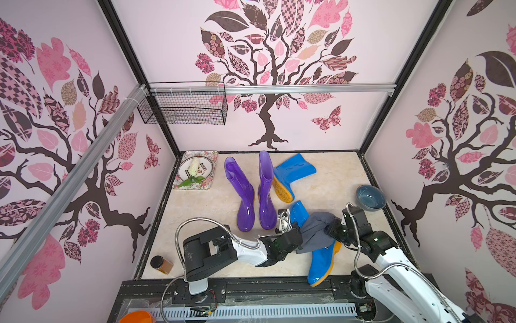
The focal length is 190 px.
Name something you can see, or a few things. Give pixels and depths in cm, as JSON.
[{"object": "orange round object", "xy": [138, 316], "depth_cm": 64.2}, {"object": "grey-blue bowl", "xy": [370, 199], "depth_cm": 100.4}, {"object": "floral square tray", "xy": [197, 169], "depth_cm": 109.8}, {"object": "black base rail", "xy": [156, 293], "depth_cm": 75.5}, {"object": "brown cylinder bottle", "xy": [161, 264], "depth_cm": 73.4}, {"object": "white patterned plate", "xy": [206, 166], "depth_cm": 114.9}]
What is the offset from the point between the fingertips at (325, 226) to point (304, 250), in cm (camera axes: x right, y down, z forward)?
-9.8, 8.4, -4.3
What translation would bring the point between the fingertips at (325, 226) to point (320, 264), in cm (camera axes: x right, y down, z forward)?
-4.5, 12.4, -7.8
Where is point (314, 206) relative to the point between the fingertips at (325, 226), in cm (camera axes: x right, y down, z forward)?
-1.0, -6.0, 15.5
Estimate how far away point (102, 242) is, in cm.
66.0
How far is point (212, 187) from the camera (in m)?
1.064
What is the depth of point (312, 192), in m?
1.051
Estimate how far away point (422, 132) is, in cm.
81.9
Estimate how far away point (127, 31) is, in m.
0.759
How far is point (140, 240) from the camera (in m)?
0.886
